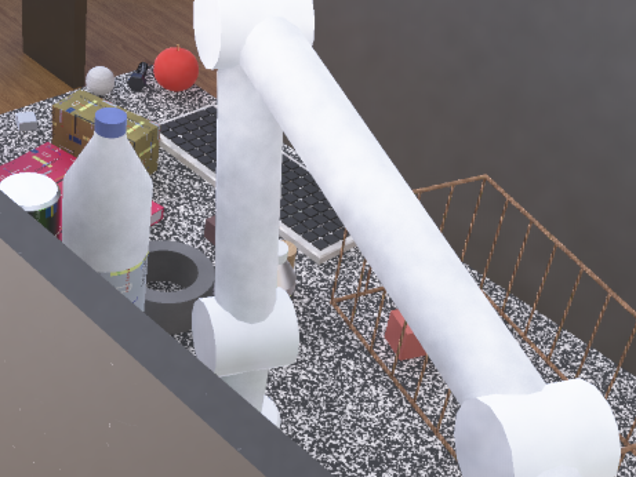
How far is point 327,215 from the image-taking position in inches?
58.18

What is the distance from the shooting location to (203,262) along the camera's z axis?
1.31 meters

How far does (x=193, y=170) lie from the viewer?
60.58 inches

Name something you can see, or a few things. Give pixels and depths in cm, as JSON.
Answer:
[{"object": "ball", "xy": [100, 80], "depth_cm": 163.7}]

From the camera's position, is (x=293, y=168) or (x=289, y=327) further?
(x=293, y=168)

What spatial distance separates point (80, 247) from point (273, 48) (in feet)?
1.04

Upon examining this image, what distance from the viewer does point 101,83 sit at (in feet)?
5.38

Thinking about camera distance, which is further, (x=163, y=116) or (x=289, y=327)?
(x=163, y=116)

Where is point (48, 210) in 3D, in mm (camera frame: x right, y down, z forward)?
(-306, -32, 1262)

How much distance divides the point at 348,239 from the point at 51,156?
414 millimetres

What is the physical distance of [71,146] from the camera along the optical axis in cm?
150.8

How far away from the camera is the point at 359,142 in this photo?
0.86 m

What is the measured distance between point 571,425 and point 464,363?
0.08 meters

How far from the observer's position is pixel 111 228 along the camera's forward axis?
107.5 cm

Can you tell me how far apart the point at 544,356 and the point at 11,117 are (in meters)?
0.81

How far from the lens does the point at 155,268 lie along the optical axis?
1333 millimetres

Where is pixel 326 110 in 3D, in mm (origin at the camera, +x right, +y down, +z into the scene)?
(6, -100, 875)
